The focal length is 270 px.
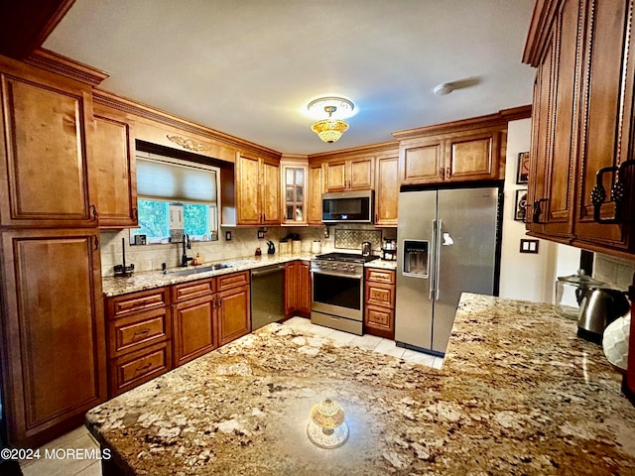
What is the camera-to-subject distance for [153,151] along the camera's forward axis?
2709mm

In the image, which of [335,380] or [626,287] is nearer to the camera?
[335,380]

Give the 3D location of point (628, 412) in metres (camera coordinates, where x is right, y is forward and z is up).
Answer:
(0.88, 0.75, -0.49)

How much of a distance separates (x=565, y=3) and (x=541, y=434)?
140cm

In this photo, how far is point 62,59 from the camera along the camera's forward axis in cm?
158

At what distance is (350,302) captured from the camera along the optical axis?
3381 mm

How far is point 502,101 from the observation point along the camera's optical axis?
2174mm

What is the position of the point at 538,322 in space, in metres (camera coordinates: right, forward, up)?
(1.18, 1.42, -0.45)

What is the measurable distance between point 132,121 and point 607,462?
3108 millimetres

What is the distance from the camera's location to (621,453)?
2.00 ft

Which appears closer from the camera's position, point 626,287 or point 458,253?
point 626,287

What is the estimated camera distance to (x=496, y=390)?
2.77 feet

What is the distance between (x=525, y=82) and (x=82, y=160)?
9.94ft

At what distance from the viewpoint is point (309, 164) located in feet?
13.0

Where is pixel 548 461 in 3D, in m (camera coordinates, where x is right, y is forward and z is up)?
(0.50, 0.58, -0.48)

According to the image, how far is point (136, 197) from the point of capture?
227cm

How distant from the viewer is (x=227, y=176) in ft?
10.9

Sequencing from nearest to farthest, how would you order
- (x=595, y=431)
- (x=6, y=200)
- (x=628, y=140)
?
(x=628, y=140), (x=595, y=431), (x=6, y=200)

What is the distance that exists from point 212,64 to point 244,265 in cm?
207

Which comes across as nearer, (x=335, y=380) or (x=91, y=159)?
(x=335, y=380)

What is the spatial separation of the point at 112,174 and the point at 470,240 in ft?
10.5

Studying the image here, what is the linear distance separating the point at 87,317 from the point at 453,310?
10.0 ft

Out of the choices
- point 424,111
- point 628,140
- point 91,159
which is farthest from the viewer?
point 424,111
